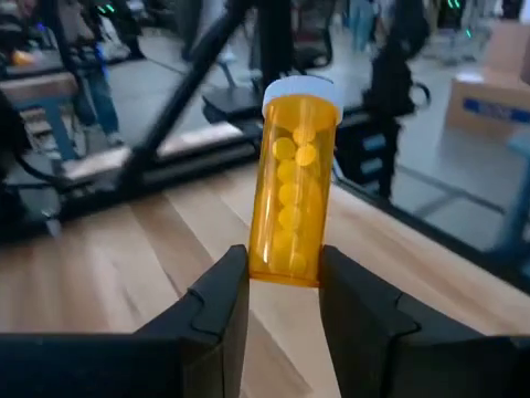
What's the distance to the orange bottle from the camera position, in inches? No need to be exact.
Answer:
4in.
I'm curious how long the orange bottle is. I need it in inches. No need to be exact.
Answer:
2in.
